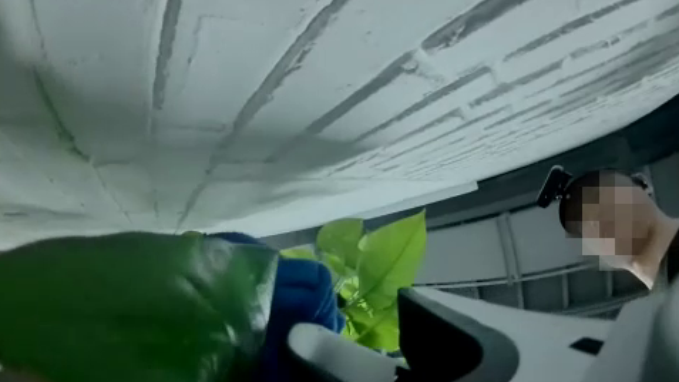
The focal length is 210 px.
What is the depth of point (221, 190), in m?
0.33
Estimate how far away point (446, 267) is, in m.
2.04
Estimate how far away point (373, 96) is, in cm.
17.3
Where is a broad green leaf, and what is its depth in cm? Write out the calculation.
Pixel: (393, 251)
Endpoints: (391, 224), (391, 304)
Span in the image = 304 - 224 = 80 px
True span ≈ 15.7 cm
Depth = focal length · true span / span in the image = 210 · 15.7 / 80 = 41.2 cm
